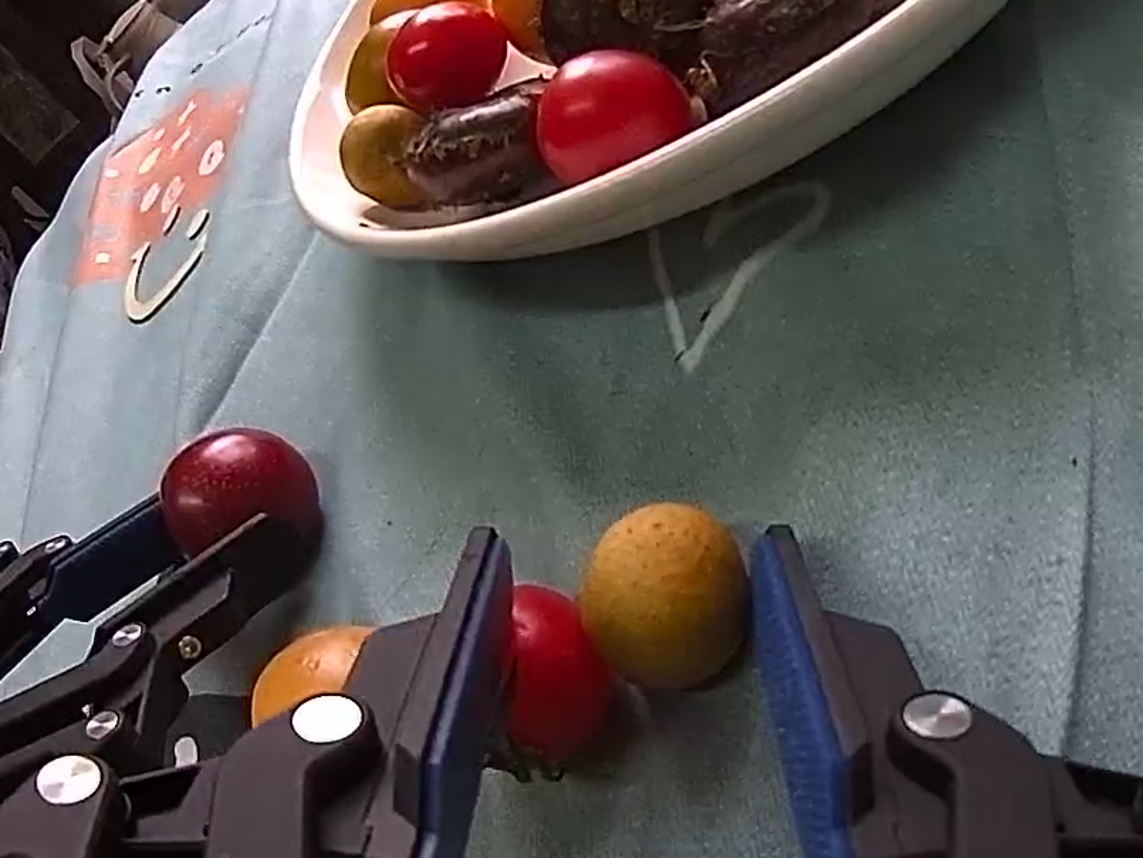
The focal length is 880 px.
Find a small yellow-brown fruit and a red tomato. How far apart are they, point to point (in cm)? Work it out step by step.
Small yellow-brown fruit: pixel (663, 593), depth ≈ 11.5 cm
Red tomato: pixel (555, 689), depth ≈ 12.1 cm
Gap across the image ≈ 2.3 cm
Depth gap = 12.1 − 11.5 = 0.6 cm
Distance = √(gap across the image² + depth gap²) = √(2.3² + 0.6²) = 2.4 cm
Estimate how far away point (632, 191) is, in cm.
14.3
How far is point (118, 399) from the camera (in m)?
0.309
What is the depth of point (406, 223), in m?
0.203
